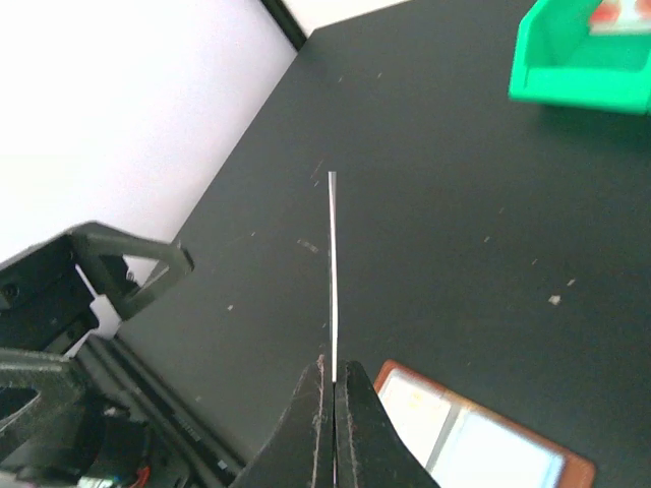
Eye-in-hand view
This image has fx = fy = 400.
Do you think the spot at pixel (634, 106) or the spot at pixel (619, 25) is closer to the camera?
the spot at pixel (634, 106)

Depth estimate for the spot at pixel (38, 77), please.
around 58.7 centimetres

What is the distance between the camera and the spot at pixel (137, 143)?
around 69.9 centimetres

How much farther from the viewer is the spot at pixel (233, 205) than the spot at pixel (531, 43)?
around 27.7 centimetres

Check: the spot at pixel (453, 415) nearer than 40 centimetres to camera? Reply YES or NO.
YES

